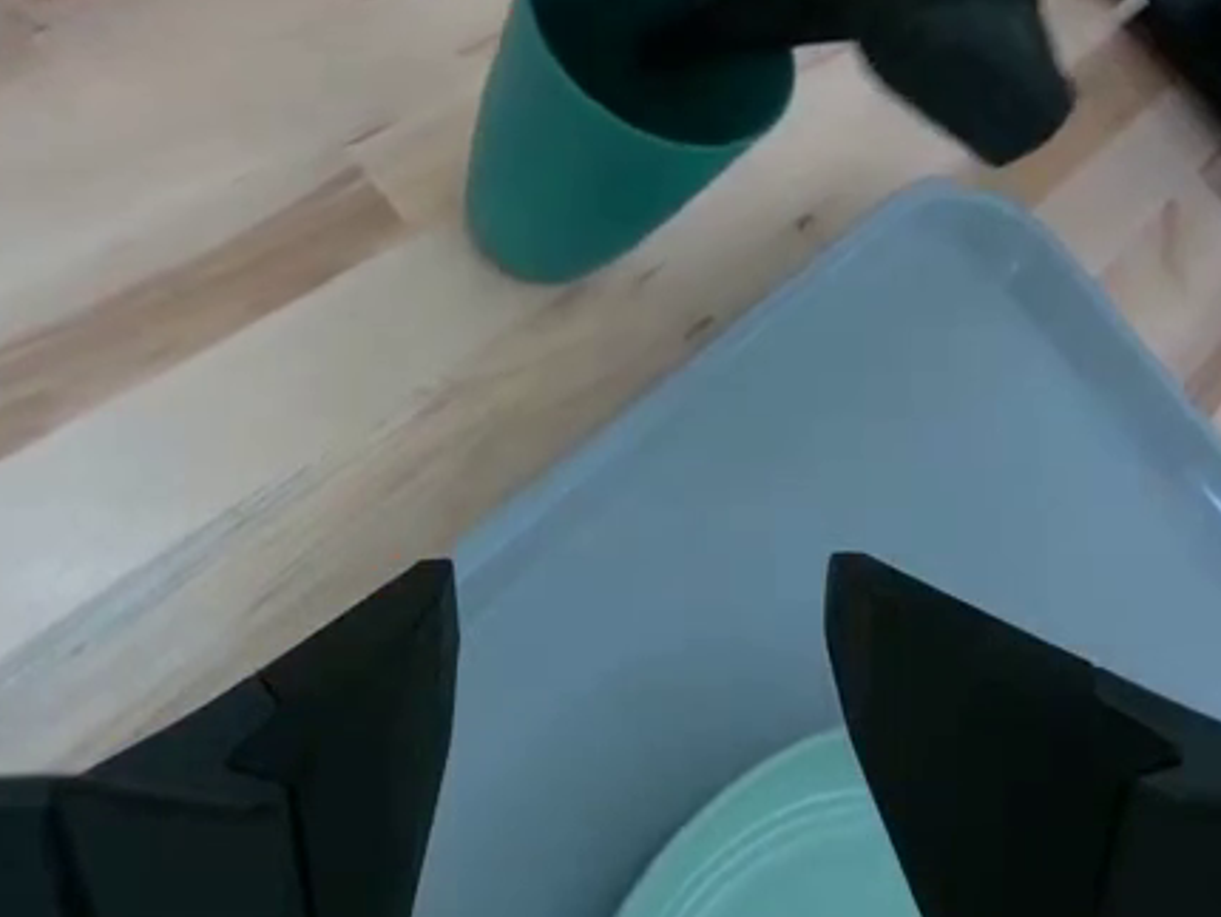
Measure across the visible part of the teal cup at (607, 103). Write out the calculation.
Actual span ~ 6.7 cm
Endpoints: (517, 2), (691, 196)
Apparent span = sqrt((691 - 517)**2 + (196 - 2)**2) = 261 px
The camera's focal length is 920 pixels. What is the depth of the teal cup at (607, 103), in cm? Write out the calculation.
Depth = focal length * actual span / apparent span = 920 * 6.7 / 261 = 23.6 cm
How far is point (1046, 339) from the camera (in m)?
0.405
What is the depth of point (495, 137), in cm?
26.1
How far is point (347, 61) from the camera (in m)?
0.321
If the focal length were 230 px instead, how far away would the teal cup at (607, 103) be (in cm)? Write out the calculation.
Depth = focal length * actual span / apparent span = 230 * 6.7 / 261 = 5.9 cm
